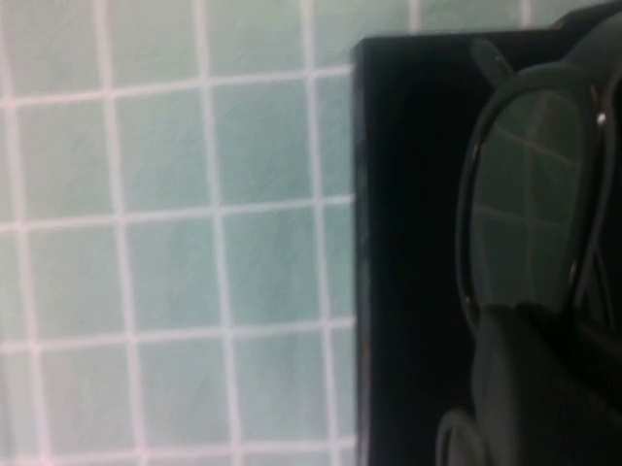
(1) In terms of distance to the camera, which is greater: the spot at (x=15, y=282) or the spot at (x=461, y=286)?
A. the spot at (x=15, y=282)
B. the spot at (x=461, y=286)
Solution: A
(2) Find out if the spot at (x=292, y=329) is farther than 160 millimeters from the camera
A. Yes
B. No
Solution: A
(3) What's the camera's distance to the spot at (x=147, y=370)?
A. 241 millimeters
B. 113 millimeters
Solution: A
